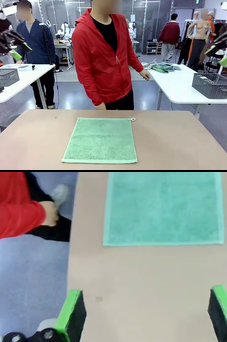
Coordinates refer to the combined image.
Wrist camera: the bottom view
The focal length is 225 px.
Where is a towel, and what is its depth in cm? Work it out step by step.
Pixel: (164, 191)
Opposite edges: (107, 192), (222, 189)
Size in pixels = √((222 - 107)² + (192 - 189)²) = 115 px
Physical size ≈ 33.9 cm
Distance from the camera = focal length × physical size / size in pixels = 225 × 33.9 / 115 = 66.3 cm
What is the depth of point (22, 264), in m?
1.645
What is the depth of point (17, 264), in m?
1.653
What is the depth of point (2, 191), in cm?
61.5
